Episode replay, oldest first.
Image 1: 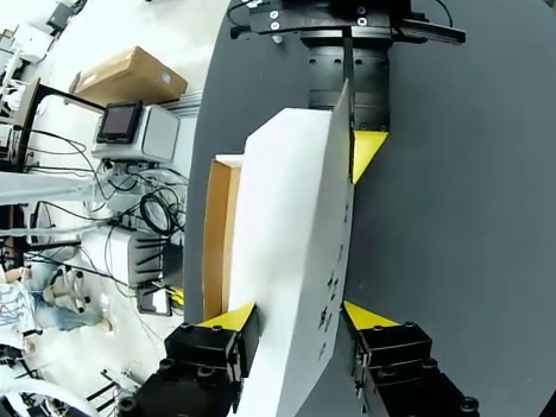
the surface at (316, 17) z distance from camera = 0.105 metres
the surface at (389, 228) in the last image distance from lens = 0.246 metres
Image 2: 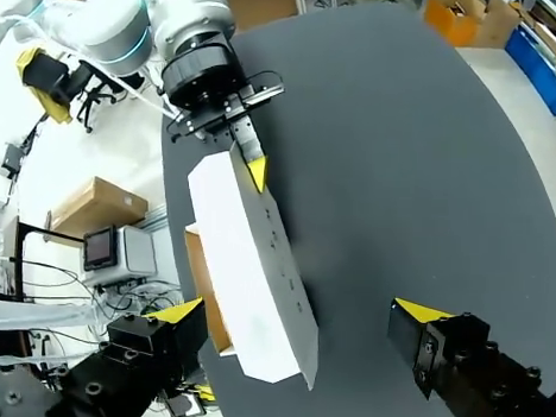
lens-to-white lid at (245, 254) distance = 0.177 metres
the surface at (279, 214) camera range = 0.374 metres
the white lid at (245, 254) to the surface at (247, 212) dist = 0.036 metres
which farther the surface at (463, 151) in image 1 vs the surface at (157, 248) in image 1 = the surface at (157, 248) in image 1
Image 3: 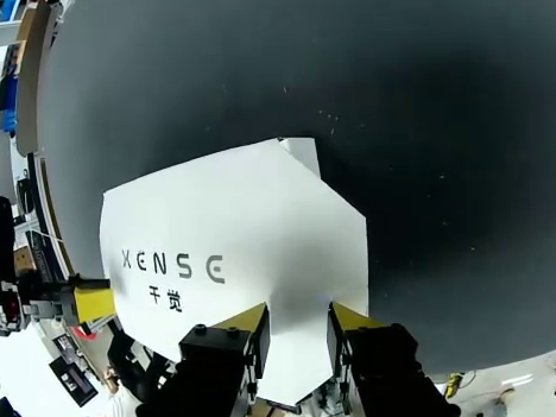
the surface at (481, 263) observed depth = 0.114 metres
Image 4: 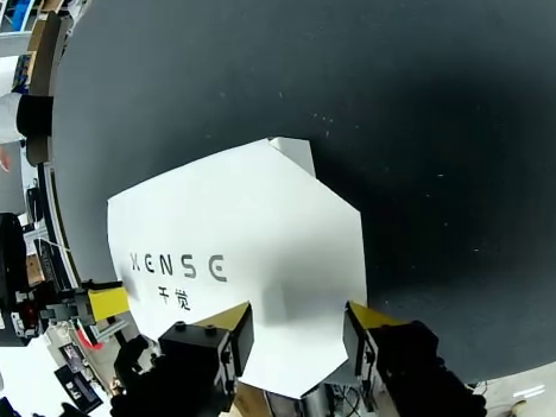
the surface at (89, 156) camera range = 0.310 metres
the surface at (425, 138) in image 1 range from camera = 0.236 metres
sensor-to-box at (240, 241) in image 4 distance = 0.130 metres
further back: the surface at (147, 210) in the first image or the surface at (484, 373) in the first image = the surface at (147, 210) in the first image
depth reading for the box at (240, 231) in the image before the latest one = 0.130 metres
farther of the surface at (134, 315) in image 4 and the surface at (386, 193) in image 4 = the surface at (134, 315) in image 4
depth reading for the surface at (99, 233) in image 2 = 0.998 metres
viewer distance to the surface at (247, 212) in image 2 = 0.197 metres
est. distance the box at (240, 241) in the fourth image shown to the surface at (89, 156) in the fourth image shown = 0.350 metres
